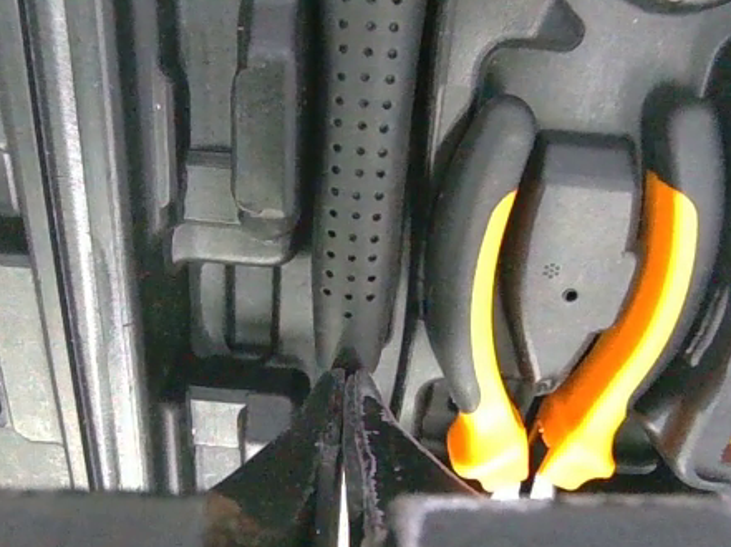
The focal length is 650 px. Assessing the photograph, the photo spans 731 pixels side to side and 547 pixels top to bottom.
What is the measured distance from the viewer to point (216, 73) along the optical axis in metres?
0.121

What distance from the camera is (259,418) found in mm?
152

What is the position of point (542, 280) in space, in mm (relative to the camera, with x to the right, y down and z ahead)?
(37, 2, 135)

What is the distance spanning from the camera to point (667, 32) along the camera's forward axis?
0.396 ft

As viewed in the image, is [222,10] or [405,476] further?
[222,10]

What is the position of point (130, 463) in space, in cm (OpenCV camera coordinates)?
(-5.6, 4.5, 15.0)

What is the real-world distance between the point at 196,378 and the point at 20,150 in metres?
0.064

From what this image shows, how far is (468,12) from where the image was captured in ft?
0.382

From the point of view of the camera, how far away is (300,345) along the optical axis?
15.9 centimetres

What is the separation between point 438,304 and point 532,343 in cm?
2.5

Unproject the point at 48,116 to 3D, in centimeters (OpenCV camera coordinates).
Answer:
(-5.7, -2.8, 11.6)

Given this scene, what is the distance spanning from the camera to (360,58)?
0.117 meters

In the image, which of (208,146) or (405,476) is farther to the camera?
(208,146)

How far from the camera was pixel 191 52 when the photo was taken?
4.70 inches

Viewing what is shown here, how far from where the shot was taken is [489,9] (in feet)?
0.382

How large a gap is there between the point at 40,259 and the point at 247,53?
0.191ft

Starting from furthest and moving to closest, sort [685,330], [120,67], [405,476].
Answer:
[685,330]
[120,67]
[405,476]

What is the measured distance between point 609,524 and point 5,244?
0.453 feet

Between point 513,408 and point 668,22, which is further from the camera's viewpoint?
point 513,408

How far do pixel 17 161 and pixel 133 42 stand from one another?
0.033 metres

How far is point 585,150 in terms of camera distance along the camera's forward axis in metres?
0.126

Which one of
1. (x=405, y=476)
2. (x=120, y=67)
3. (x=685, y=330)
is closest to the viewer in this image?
(x=405, y=476)
